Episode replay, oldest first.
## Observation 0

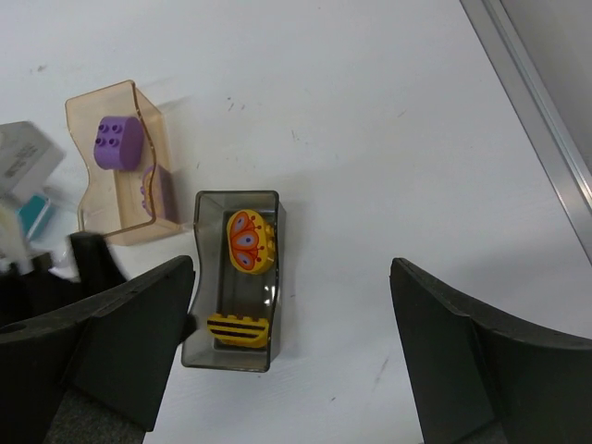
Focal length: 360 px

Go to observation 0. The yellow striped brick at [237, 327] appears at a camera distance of 13.6 inches.
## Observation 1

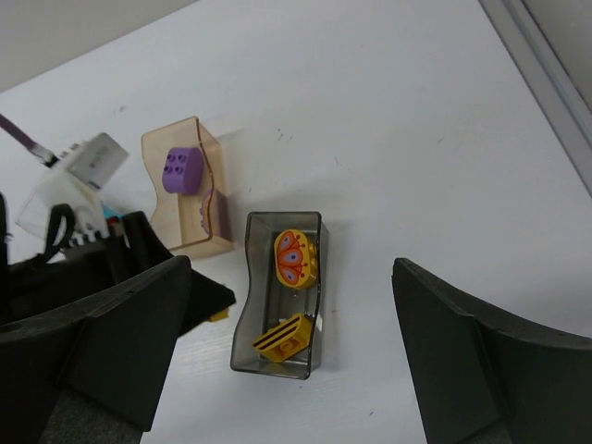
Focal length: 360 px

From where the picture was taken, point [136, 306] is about 4.1 inches away.
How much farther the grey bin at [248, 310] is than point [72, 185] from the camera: 5.6 inches.
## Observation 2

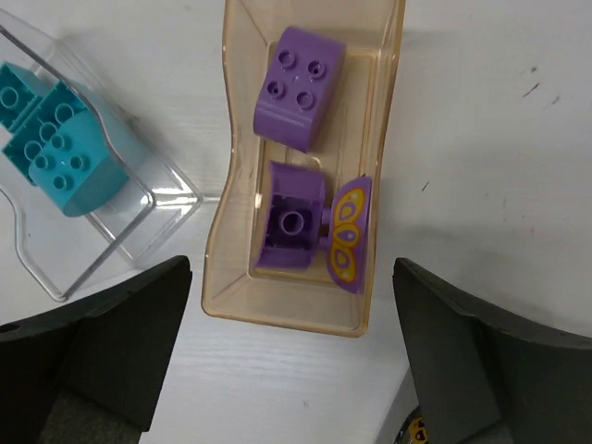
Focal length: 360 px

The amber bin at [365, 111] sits 8.8 inches from the camera.
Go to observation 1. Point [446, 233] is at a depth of 15.4 inches.
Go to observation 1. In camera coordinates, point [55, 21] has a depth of 22.1 inches.
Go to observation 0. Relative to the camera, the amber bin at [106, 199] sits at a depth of 16.8 inches.
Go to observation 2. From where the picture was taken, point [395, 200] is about 8.9 inches away.
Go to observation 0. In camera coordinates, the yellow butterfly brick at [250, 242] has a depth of 14.1 inches.
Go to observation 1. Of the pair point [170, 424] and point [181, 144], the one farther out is point [181, 144].
